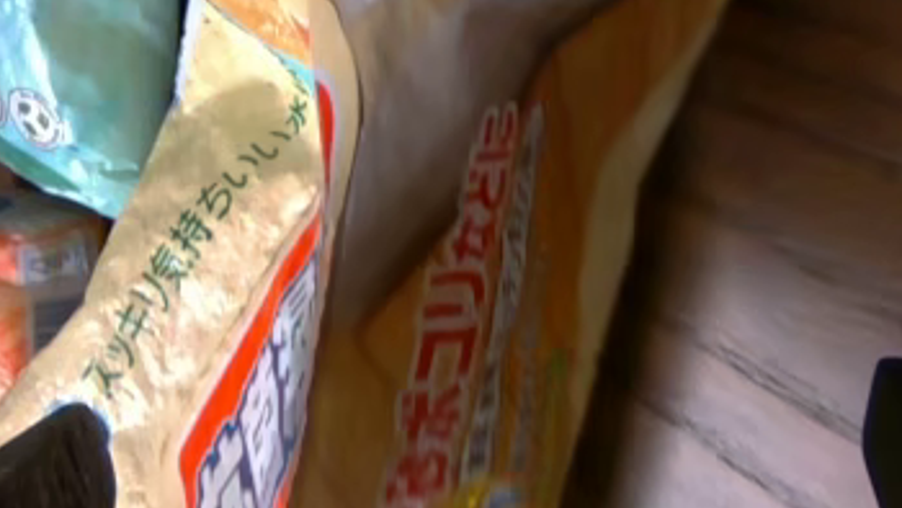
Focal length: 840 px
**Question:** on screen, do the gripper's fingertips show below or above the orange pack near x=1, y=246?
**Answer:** below

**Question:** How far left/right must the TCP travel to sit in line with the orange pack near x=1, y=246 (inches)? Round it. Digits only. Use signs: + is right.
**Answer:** -4

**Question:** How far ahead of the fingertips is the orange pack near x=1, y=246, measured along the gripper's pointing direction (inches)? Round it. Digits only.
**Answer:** 4

